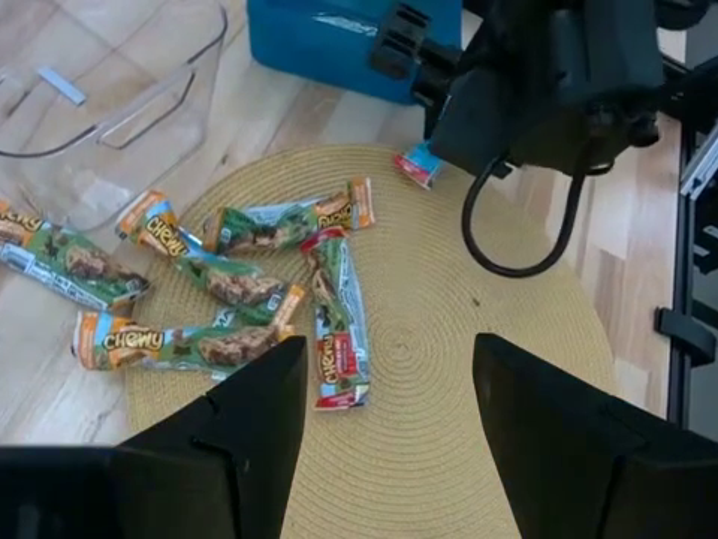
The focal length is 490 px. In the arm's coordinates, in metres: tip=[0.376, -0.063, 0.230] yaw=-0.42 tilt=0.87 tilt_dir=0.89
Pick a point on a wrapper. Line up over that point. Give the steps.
Wrapper: pixel (335, 285)
Spot straight below the gripper: (259, 465)
Gap right in the image ≈ 0.041 m
Gap up in the image ≈ 0.120 m
Image right, in the arm's axes = (cos(yaw), sin(yaw)) = (cos(-0.42), sin(-0.42)) = (0.913, -0.408)
Image up, in the arm's axes = (-sin(yaw), cos(yaw)) = (0.408, 0.913)
Move = gap right × image right + gap up × image up = 0.041 × (0.913, -0.408) + 0.120 × (0.408, 0.913) = (0.086, 0.093) m
Target = tip + move = (0.376, -0.063) + (0.086, 0.093) = (0.462, 0.030) m
Distance to move = √(0.086² + 0.093²) = 0.127 m
Lined up already (within 0.02 m)? 0.127 ≥ 0.02, so no
